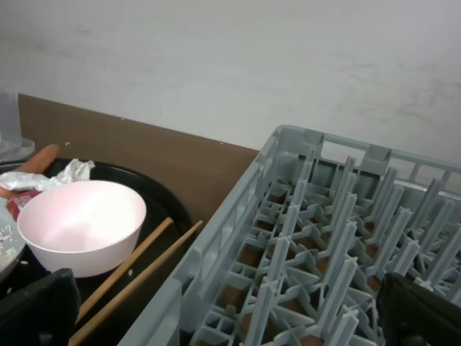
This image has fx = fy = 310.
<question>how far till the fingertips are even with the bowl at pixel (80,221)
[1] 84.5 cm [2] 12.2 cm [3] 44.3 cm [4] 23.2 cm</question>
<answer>[4]</answer>
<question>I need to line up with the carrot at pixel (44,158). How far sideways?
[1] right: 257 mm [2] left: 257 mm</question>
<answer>[2]</answer>
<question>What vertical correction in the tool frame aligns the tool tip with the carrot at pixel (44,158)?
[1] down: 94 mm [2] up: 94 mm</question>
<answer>[1]</answer>
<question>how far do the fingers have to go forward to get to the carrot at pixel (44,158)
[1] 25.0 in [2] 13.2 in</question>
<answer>[2]</answer>
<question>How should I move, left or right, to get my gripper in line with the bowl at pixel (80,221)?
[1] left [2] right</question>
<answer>[1]</answer>
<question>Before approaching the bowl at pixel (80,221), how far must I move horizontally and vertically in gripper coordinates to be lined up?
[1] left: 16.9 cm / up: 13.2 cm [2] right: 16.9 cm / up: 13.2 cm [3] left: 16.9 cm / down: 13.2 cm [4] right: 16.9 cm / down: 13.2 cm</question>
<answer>[3]</answer>
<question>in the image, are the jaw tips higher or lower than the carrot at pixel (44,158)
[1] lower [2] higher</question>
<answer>[1]</answer>
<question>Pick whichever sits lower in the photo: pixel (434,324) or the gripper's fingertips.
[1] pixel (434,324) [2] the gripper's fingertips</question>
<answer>[1]</answer>
